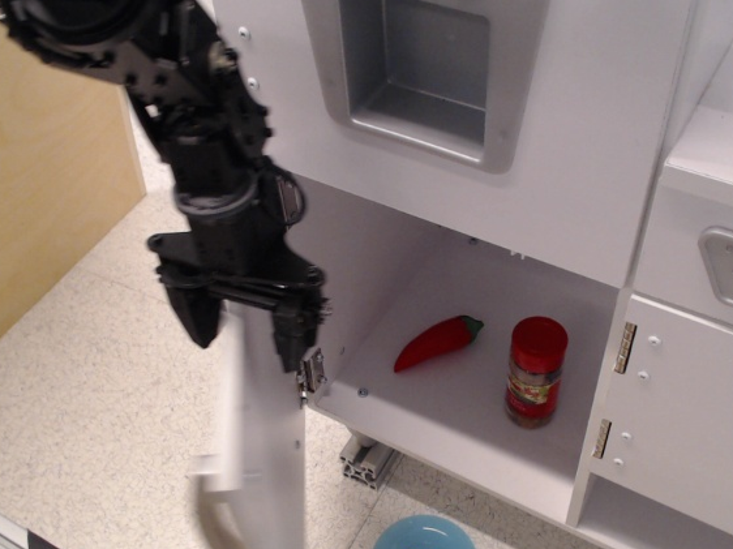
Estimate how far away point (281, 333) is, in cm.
41.6
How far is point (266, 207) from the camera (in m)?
0.405
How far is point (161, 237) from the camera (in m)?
0.426
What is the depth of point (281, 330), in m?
0.414
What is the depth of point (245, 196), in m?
0.374
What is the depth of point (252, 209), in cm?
39.1
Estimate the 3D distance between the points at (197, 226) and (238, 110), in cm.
6.9
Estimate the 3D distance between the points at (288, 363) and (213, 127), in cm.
13.9
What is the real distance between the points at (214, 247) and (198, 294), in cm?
5.6
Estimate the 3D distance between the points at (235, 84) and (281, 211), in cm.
9.4
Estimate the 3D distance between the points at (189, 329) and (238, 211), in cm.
10.5
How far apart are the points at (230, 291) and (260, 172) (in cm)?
7.1
